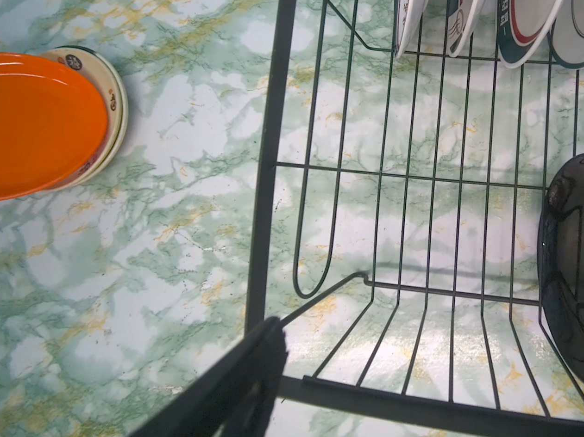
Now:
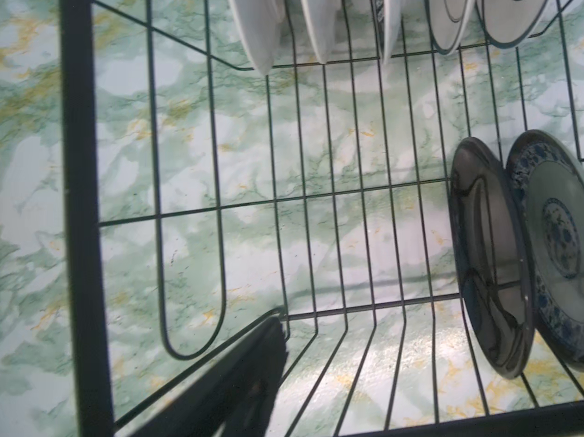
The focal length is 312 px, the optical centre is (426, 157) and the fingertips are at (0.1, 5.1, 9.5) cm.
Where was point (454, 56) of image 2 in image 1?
[569, 70]
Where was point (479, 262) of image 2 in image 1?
[570, 276]
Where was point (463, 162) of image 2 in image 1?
out of view
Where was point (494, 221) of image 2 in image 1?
out of view
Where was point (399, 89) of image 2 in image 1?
[506, 93]
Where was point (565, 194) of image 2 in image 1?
out of view
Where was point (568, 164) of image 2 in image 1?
out of view
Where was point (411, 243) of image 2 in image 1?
[493, 241]
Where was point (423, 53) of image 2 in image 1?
[538, 63]
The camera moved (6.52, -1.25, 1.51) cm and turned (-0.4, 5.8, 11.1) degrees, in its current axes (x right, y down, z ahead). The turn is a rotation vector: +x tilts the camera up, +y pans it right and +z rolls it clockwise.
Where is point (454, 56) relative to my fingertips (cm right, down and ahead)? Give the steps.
Match in image 1: (569, 70)
Lens distortion: small
With the camera's turn undone = (569, 70) rotated by (0.4, -5.8, -11.1) degrees = (514, 49)
Shift in x = 514 - 454 = 60 px
Pixels from centre = 514 - 426 = 88 px
Depth = (focal length * move right - pixels from centre * move ahead) / shift = (312 * 6.52 - 88 * 1.51) / 60 = (2034.24 - 132.88) / 60 = 1901.36 / 60 = 31.7 cm
Right of the camera ~ 2.8 cm
Down from the camera ~ -9.7 cm
From the fingertips = (right, down, depth) - fingertips = (2.8, -9.7, 31.7) - (0.1, 5.1, 9.5) = (2.7, -14.8, 22.2) cm
Between the fingers? no
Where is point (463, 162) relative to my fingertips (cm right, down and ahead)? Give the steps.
Match in image 1: out of view, so can't triangulate
Depth ~ 23.2 cm
Right of the camera = (x - centre x) * depth / focal length = (463 - 426) * 23.2 / 312 = 2.8 cm
Down from the camera = (y - centre y) * depth / focal length = (162 - 157) * 23.2 / 312 = 0.4 cm
From the fingertips = (right, down, depth) - fingertips = (2.8, 0.4, 23.2) - (0.1, 5.1, 9.5) = (2.7, -4.7, 13.7) cm
Between the fingers? no
